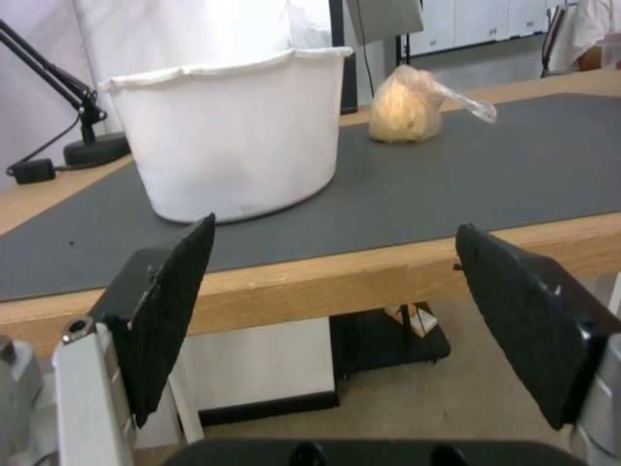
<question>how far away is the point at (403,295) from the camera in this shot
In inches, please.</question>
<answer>Roughly 7.4 inches</answer>
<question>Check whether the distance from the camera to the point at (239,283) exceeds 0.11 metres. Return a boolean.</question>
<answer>True</answer>
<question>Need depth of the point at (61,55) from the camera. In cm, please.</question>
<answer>Roughly 73.3 centimetres</answer>
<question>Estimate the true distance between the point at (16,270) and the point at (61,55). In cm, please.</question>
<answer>Roughly 70.3 centimetres</answer>
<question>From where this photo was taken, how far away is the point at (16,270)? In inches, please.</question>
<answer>Roughly 9.1 inches</answer>
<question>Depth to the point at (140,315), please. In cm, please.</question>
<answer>Roughly 8.1 centimetres</answer>
